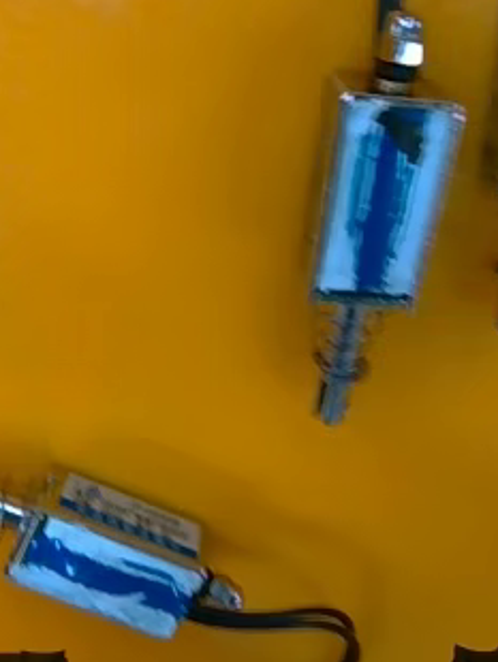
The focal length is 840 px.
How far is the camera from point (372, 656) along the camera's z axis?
6.40 inches

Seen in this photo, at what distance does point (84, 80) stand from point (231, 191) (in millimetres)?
26

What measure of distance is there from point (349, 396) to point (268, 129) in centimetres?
4.6

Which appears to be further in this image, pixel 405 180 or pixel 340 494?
pixel 340 494

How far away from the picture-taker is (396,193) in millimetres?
109

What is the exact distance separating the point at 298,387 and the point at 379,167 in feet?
0.14

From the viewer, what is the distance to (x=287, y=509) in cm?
14.8

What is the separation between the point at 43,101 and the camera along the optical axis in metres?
0.12

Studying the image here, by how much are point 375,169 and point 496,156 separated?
2.5cm

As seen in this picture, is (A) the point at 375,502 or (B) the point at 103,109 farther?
(A) the point at 375,502

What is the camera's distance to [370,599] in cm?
15.7

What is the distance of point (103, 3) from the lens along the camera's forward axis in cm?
11.3

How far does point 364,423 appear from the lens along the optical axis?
14.1cm

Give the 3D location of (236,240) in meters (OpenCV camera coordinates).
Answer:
(-0.002, -0.014, 0.127)

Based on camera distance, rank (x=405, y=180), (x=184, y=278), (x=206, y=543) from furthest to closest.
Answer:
(x=206, y=543) > (x=184, y=278) > (x=405, y=180)

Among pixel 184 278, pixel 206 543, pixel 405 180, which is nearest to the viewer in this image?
pixel 405 180

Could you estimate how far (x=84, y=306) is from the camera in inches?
5.19

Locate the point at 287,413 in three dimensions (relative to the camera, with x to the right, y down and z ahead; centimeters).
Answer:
(0.6, 1.3, 14.0)

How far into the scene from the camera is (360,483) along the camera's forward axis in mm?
146

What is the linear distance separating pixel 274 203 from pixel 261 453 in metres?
0.04

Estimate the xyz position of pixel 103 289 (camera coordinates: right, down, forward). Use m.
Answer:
(-0.022, -0.007, 0.131)

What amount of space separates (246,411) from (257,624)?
0.04 m

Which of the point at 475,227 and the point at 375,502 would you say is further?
the point at 375,502
